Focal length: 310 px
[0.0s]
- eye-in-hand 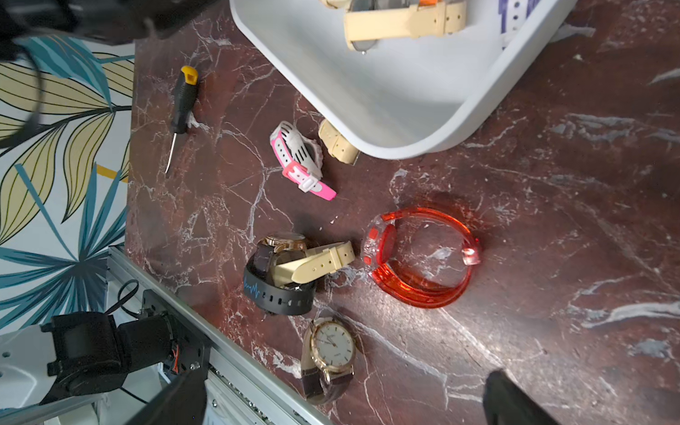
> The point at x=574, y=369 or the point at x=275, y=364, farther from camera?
The point at x=275, y=364
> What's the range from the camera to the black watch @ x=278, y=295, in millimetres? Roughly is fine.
Approximately 244 mm
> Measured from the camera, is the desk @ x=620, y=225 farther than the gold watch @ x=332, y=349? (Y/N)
N
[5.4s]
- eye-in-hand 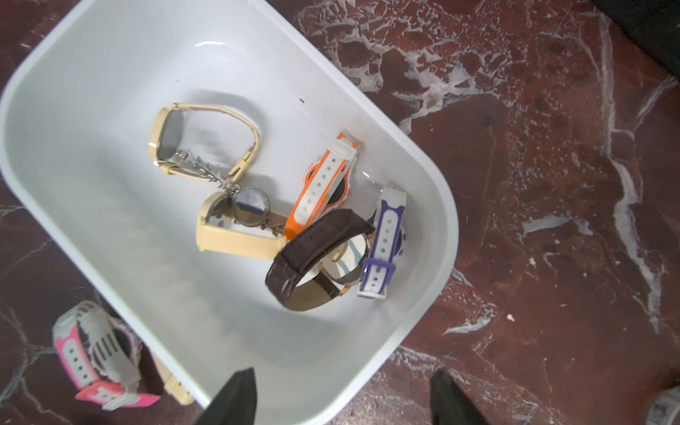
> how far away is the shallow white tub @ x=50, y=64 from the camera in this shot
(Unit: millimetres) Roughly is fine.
Approximately 176 mm
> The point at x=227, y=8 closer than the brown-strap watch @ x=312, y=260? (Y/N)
N
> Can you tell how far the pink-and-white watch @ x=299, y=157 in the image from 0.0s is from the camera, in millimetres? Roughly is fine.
Approximately 262 mm
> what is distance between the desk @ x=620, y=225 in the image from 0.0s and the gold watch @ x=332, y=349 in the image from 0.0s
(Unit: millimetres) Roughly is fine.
Approximately 202 mm
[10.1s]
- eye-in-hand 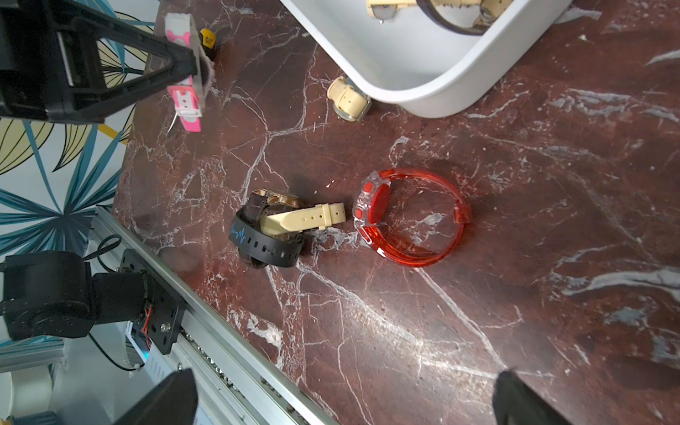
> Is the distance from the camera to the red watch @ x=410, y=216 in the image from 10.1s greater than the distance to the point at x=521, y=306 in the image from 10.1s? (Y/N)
Y
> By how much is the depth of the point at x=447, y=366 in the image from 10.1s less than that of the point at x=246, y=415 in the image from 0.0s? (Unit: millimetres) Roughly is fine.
157 mm
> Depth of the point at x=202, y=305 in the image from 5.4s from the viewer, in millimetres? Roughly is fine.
Approximately 198 mm
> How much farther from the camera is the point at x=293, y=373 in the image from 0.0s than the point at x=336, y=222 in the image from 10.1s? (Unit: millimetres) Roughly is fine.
66 mm
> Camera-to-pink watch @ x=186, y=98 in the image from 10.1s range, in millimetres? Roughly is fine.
Approximately 223 mm
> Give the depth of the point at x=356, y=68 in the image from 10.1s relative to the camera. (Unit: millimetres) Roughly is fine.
Approximately 200 mm
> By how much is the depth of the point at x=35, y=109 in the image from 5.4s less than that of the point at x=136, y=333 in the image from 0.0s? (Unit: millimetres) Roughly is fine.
233 mm
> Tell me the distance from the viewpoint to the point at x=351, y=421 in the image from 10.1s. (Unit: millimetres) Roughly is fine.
Approximately 243 mm
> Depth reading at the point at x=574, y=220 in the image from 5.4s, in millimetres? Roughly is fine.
Approximately 222 mm
